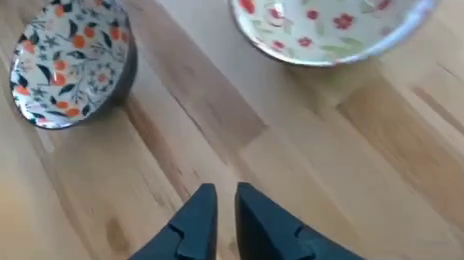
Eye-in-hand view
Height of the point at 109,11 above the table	42 mm
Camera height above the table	241 mm
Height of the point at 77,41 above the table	26 mm
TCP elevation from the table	134 mm
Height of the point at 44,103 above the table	34 mm
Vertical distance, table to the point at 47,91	30 mm
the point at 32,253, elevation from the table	0 mm
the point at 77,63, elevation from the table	18 mm
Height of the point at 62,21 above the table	41 mm
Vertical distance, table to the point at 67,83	18 mm
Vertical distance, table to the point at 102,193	0 mm
